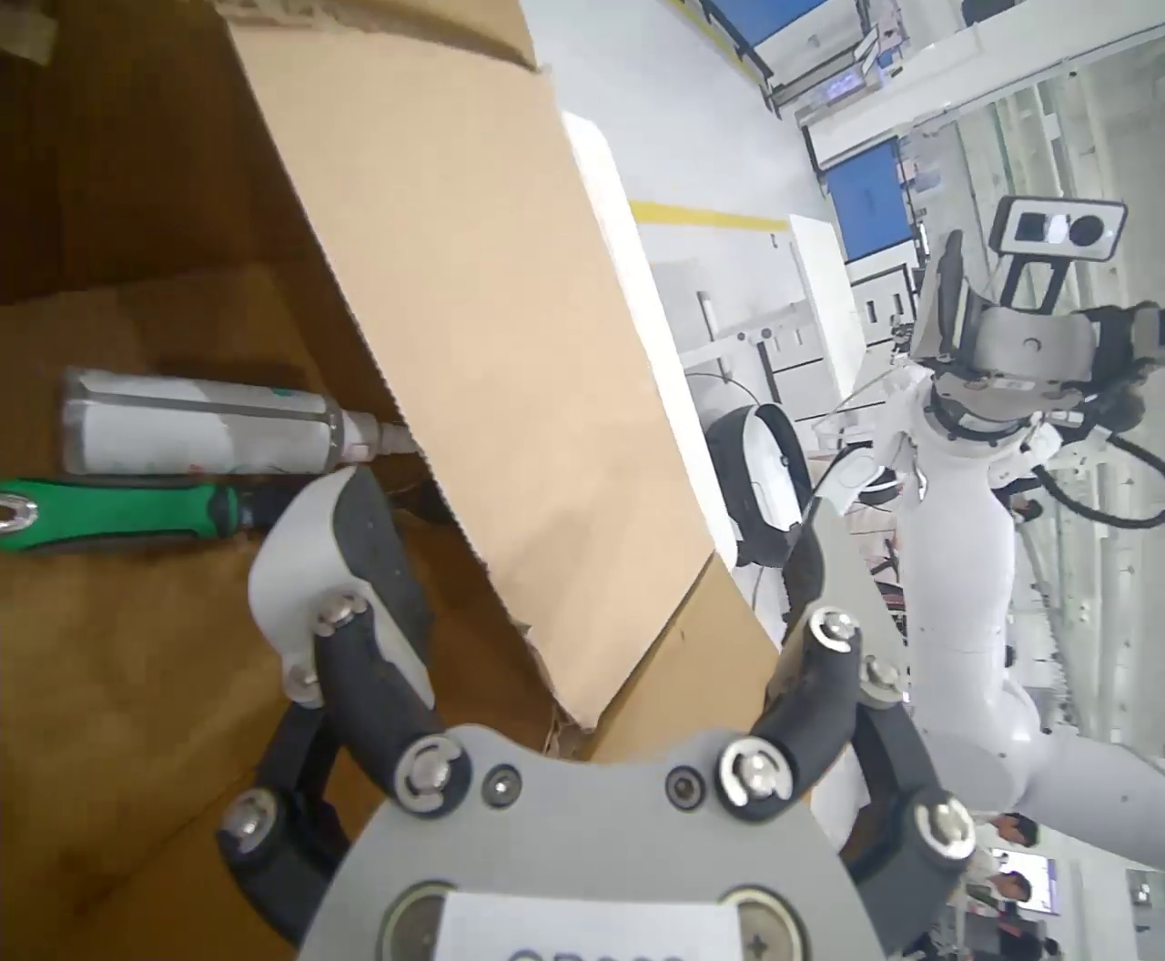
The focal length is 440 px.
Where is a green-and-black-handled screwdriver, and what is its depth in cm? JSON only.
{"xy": [119, 513], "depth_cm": 15.2}
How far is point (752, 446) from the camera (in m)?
1.776
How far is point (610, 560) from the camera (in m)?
0.166
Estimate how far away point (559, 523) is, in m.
0.150
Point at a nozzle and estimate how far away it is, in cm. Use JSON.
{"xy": [196, 431], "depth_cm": 16.1}
